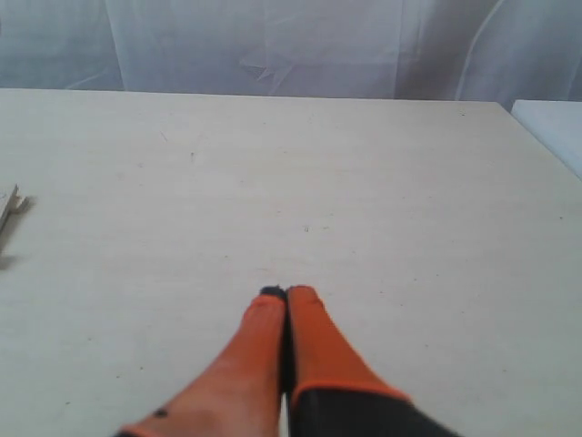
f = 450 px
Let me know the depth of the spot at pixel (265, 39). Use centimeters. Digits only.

72.6

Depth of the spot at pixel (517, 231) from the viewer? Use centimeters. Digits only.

42.7

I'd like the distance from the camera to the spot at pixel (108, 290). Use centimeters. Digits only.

34.7

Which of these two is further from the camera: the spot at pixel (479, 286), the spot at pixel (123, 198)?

spot at pixel (123, 198)

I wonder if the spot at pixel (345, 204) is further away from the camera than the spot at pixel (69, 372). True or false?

true

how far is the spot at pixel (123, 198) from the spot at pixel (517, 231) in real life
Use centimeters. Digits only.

38.1

